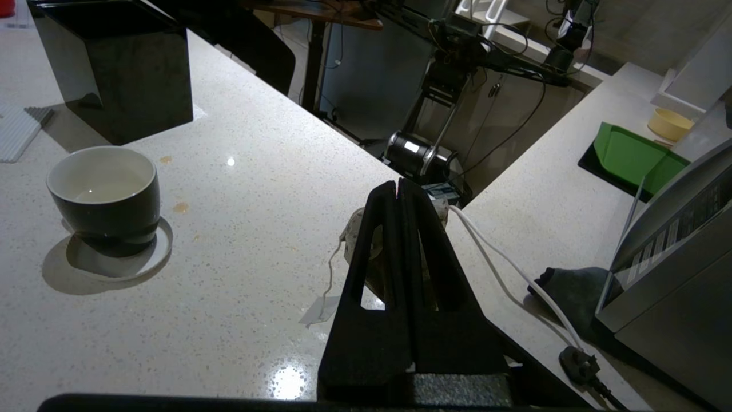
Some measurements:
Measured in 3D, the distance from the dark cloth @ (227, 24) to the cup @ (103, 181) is 124.7 cm.
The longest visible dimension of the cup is 11.8 cm.
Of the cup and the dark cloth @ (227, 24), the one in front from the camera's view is the cup.
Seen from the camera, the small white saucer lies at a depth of 39.4 cm.
